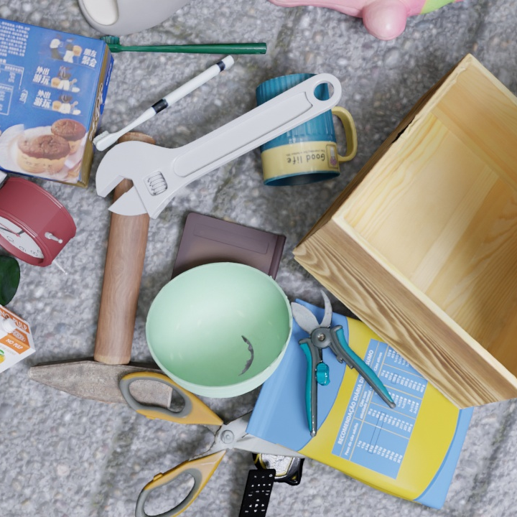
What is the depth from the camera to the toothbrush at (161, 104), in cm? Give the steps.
Edge pixels: (95, 146), (232, 57)
Physical span across the line of sight ≈ 18.1 cm
Span in pixels = √((232 − 95)² + (146 − 57)²) = 163 px
Focal length ≈ 660 px
Distance from the camera = focal length × physical span ÷ span in pixels = 660 × 18.1 ÷ 163 = 73.3 cm
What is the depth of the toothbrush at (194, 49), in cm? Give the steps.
Edge pixels: (106, 43), (267, 47)
Physical span across the line of sight ≈ 18.2 cm
Span in pixels = √((267 − 106)² + (47 − 43)²) = 161 px
Distance from the camera = focal length × physical span ÷ span in pixels = 660 × 18.2 ÷ 161 = 74.6 cm
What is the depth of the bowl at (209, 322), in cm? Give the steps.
Edge pixels: (145, 329), (292, 329)
Physical span across the line of sight ≈ 15.3 cm
Span in pixels = 292 − 145 = 147 px
Distance from the camera = focal length × physical span ÷ span in pixels = 660 × 15.3 ÷ 147 = 68.7 cm
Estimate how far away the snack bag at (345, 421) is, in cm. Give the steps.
Edge pixels: (263, 384), (456, 466)
Physical span across the line of sight ≈ 22.2 cm
Span in pixels = √((456 − 263)² + (466 − 384)²) = 210 px
Distance from the camera = focal length × physical span ÷ span in pixels = 660 × 22.2 ÷ 210 = 69.8 cm
